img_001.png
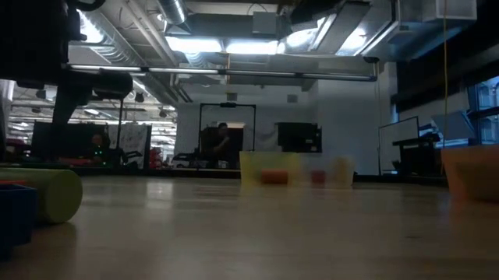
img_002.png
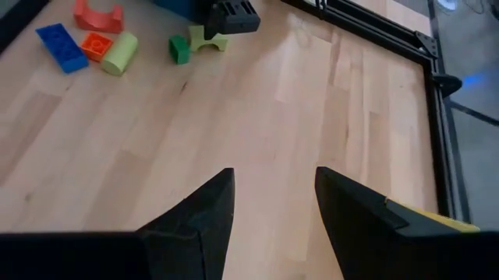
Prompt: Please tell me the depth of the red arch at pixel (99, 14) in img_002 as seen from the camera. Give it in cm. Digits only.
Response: 37.0

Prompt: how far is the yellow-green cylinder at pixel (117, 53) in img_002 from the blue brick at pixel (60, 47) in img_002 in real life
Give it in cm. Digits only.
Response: 7.0

